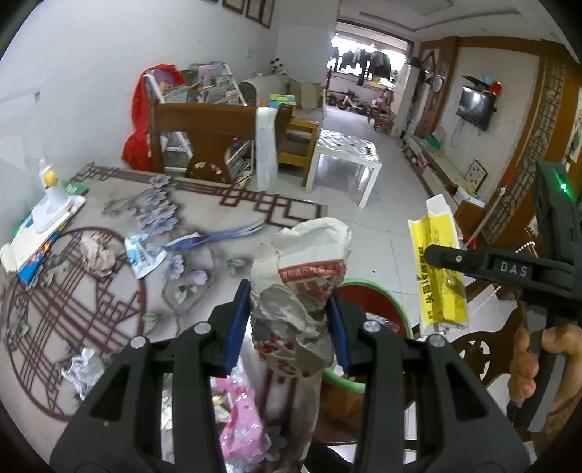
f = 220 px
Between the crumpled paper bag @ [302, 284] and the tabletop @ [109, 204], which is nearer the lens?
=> The crumpled paper bag.
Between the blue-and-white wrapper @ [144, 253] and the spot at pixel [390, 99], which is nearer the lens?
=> The blue-and-white wrapper @ [144, 253].
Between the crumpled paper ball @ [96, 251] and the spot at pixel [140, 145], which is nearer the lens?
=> The crumpled paper ball @ [96, 251].
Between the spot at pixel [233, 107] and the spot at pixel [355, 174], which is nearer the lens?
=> The spot at pixel [233, 107].
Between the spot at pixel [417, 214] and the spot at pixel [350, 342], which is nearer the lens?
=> The spot at pixel [350, 342].
